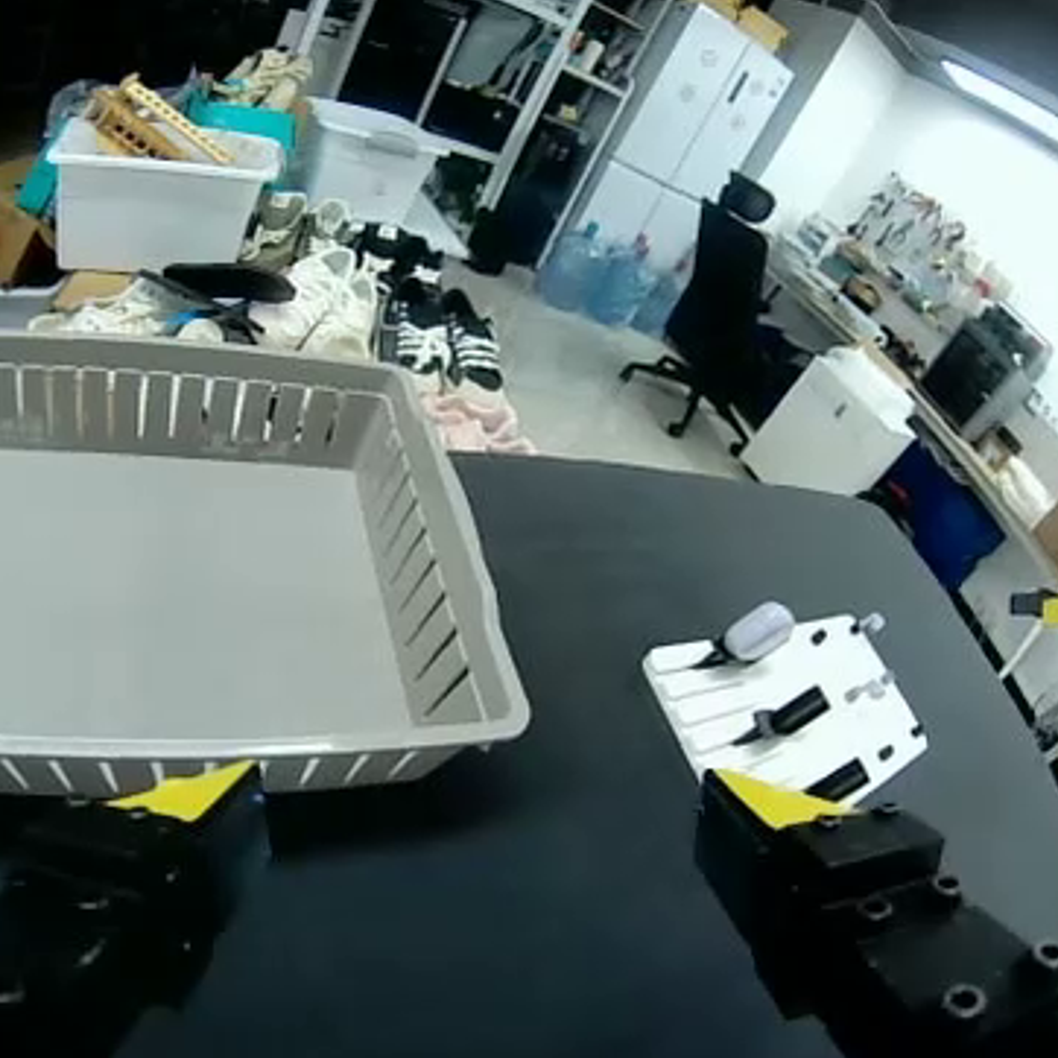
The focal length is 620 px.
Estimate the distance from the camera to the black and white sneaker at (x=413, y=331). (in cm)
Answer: 93.8
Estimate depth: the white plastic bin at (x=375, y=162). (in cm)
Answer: 115.2
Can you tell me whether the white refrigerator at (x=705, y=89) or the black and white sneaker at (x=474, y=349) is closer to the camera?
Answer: black and white sneaker
